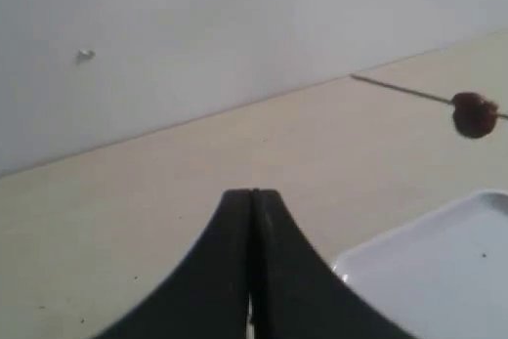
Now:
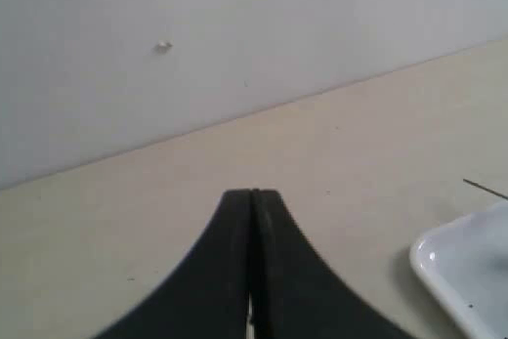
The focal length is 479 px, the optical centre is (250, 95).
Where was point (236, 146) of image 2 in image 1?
[162, 159]
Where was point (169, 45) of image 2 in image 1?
[92, 53]
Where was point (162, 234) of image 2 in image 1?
[78, 257]
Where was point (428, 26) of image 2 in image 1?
[354, 40]
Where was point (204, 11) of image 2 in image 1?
[130, 19]
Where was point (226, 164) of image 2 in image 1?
[150, 179]
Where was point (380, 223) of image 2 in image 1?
hidden
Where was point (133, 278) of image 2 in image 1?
[43, 307]
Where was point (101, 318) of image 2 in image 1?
out of view
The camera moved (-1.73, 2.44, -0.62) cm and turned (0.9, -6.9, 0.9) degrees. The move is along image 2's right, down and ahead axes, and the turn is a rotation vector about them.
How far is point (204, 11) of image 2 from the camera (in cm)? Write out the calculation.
In image 1: (130, 19)
Lens distortion: small
With the camera's turn undone = (130, 19) rotated by (-0.9, 6.9, -0.9) degrees = (189, 30)
Shift in y = 30 − 11 = 19 px
Pixels from centre = 30 − 95 = -65 px
Depth = (focal length × move down − pixels from centre × move ahead) / shift = (479 × 2.44 − (-65) × (-0.62)) / 19 = (1168.76 − 40.3) / 19 = 1128.46 / 19 = 59.4 cm
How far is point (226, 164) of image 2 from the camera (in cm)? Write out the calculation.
In image 1: (150, 179)
Lens distortion: small
With the camera's turn undone = (150, 179) rotated by (-0.9, 6.9, -0.9) degrees = (210, 186)
Shift in y = 186 − 164 = 22 px
Pixels from centre = 186 − 95 = 91 px
Depth = (focal length × move down − pixels from centre × move ahead) / shift = (479 × 2.44 − 91 × (-0.62)) / 22 = (1168.76 − (-56.42)) / 22 = 1225.18 / 22 = 55.7 cm
